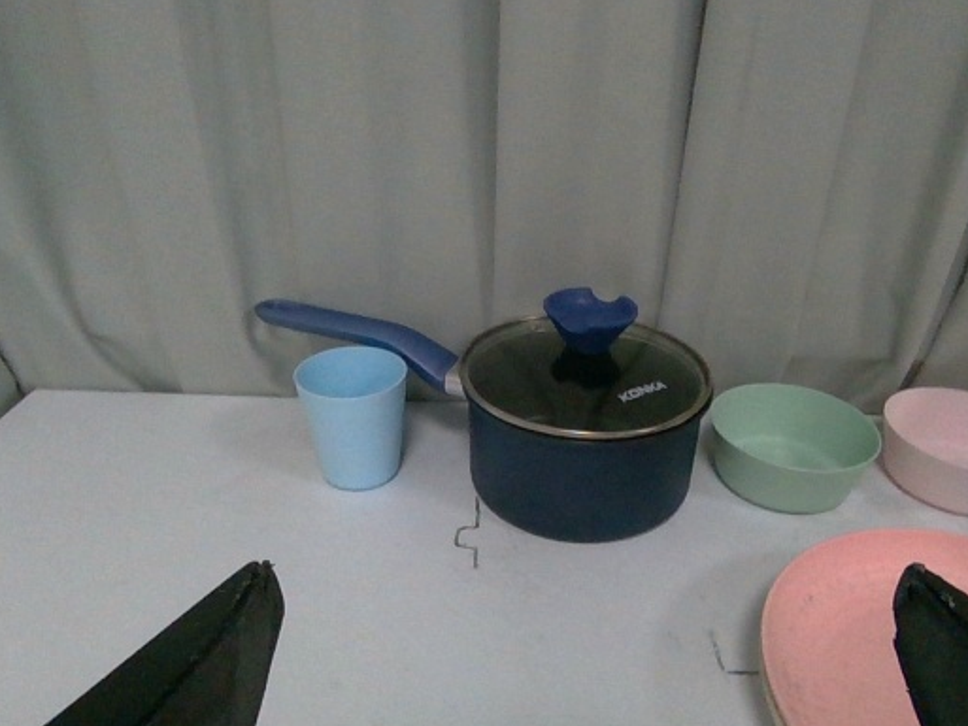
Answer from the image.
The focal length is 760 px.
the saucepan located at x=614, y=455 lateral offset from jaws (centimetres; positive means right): 6
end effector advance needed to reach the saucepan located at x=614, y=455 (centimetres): 30
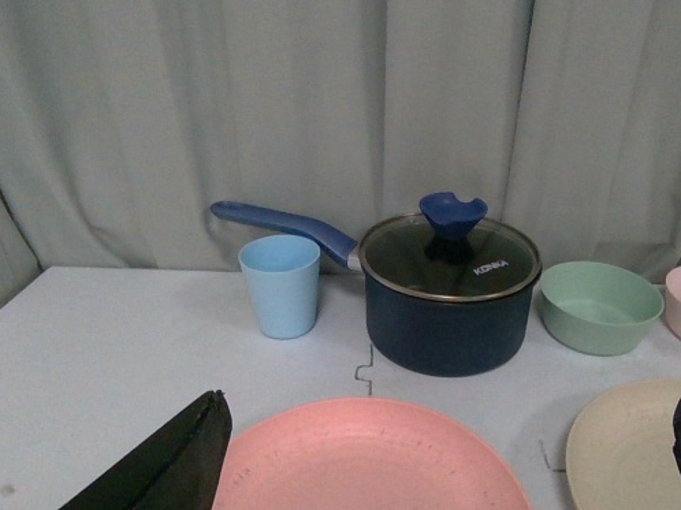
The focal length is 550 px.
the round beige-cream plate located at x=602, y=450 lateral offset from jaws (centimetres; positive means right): 15
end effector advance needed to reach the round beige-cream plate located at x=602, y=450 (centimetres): 21
